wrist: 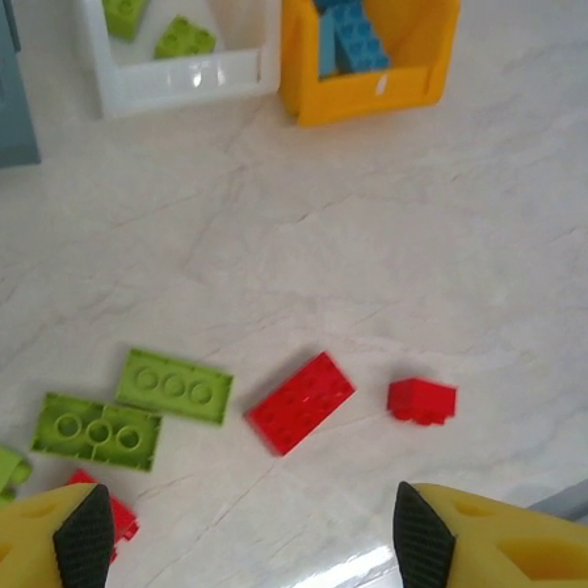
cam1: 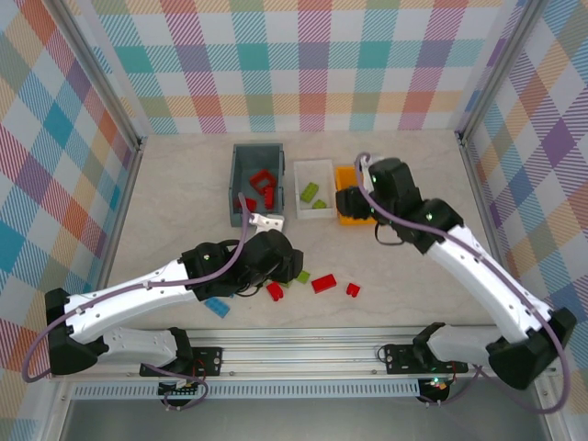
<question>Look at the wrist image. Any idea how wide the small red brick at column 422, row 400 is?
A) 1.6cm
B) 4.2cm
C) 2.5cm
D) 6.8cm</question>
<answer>B</answer>
